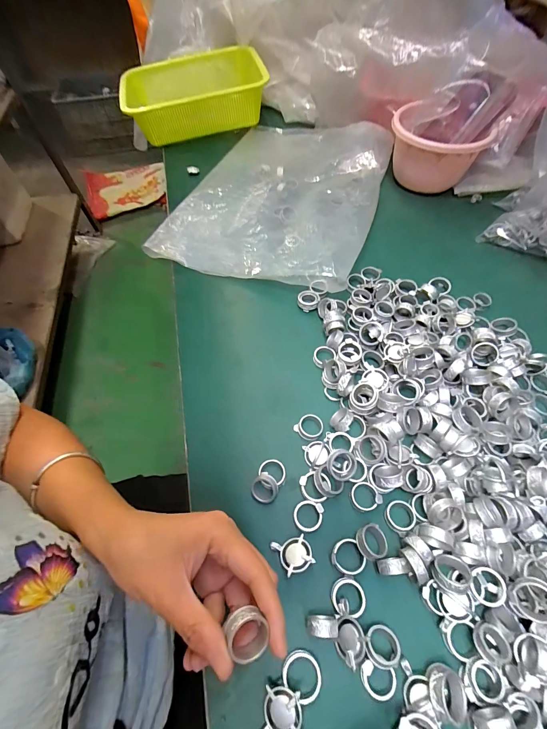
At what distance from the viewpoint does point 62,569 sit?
0.201 meters

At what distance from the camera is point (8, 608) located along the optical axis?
0.546ft

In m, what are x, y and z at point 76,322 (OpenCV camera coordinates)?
(-0.876, -0.188, 1.418)

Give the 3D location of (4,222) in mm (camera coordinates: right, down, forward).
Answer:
(-1044, -550, 1233)

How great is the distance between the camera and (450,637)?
0.233 metres

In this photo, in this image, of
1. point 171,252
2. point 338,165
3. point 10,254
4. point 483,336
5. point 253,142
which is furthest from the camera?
point 10,254

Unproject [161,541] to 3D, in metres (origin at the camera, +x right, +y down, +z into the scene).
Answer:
(-0.070, 0.111, 0.198)

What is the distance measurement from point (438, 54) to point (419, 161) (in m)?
0.149

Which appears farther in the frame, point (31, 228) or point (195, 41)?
point (31, 228)

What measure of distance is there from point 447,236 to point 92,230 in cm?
171.5

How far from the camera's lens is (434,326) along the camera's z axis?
0.372 metres

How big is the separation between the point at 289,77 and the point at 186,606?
794 mm

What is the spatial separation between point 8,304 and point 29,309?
3.40 inches

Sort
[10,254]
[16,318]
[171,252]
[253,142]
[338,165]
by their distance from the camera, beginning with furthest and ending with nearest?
1. [10,254]
2. [16,318]
3. [253,142]
4. [338,165]
5. [171,252]

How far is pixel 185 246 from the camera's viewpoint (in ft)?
1.526

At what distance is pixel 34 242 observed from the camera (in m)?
1.333

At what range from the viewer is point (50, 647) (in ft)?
0.573

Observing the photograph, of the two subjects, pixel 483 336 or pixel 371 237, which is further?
pixel 371 237

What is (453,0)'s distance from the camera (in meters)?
0.526

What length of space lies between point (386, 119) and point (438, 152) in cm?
16.0

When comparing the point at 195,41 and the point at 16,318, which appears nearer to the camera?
the point at 195,41

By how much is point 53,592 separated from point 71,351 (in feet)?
4.756

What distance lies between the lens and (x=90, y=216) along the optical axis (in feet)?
5.235
